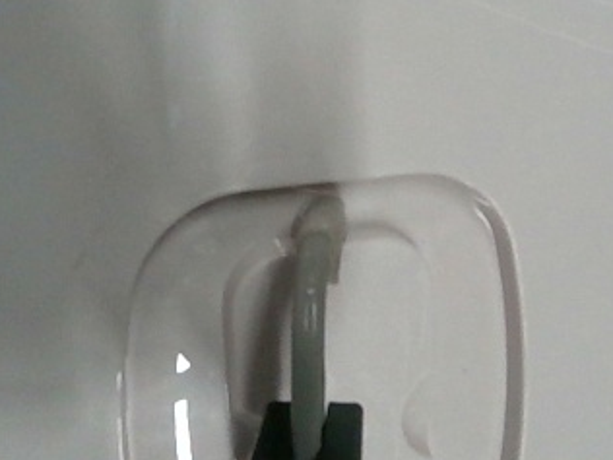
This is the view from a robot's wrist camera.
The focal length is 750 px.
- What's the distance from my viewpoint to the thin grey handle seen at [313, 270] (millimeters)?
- 156 millimeters
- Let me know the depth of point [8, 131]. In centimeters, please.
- 14.2 centimeters
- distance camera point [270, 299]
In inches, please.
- 6.6 inches
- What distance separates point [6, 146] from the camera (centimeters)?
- 14.3 centimeters
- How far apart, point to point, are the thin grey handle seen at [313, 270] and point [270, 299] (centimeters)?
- 1.6 centimeters
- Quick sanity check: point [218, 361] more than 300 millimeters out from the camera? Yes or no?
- no
